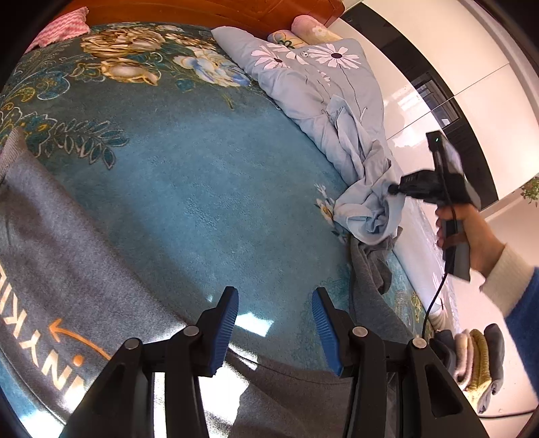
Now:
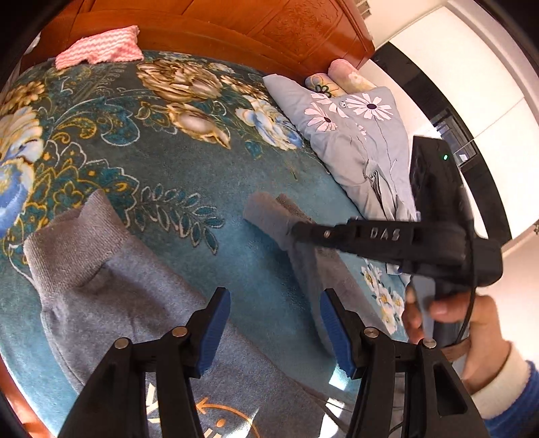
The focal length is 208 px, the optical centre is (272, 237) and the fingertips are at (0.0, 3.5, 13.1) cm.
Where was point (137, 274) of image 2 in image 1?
[21, 181]
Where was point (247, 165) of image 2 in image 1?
[172, 97]
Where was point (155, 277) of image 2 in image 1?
[33, 181]
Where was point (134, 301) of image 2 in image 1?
[16, 207]
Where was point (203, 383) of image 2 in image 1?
[58, 299]
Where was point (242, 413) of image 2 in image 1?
[108, 354]
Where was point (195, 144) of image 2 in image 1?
[119, 85]
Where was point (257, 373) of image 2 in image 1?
[122, 296]
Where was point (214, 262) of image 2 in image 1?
[106, 176]
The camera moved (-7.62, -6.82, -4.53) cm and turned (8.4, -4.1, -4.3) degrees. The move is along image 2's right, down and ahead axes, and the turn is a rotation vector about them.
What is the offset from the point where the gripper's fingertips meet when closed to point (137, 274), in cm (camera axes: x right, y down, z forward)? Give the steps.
In image 1: (21, 181)
Lens distortion: too large to triangulate
Depth ≈ 11.8 cm
Right of the camera ≈ -9.2 cm
Down from the camera ≈ 2.6 cm
Offset = (right, down, depth) − fingertips = (-9.2, 2.6, 11.8) − (0.0, 3.5, 13.1) = (-9.2, -0.9, -1.3) cm
Is that point where the fingertips would close? no
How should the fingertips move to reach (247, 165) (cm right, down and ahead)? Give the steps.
In image 1: (172, 97)
Lens distortion: too large to triangulate
Depth ≈ 30.9 cm
Right of the camera ≈ -3.9 cm
Down from the camera ≈ -11.1 cm
Offset = (right, down, depth) − fingertips = (-3.9, -11.1, 30.9) − (0.0, 3.5, 13.1) = (-3.9, -14.6, 17.8) cm
Is that point where the fingertips would close? no
